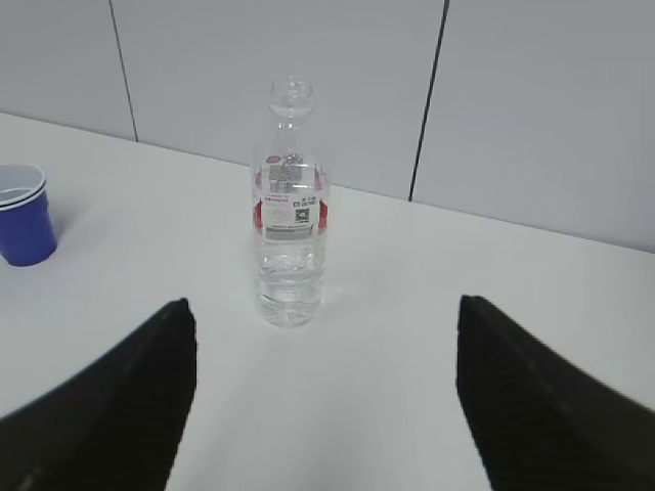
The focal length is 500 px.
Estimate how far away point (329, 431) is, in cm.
38.9
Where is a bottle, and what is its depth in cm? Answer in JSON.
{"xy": [291, 230], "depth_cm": 38.7}
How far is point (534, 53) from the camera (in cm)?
49.0
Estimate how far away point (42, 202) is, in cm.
50.2
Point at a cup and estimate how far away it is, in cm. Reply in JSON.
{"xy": [22, 215], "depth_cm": 48.4}
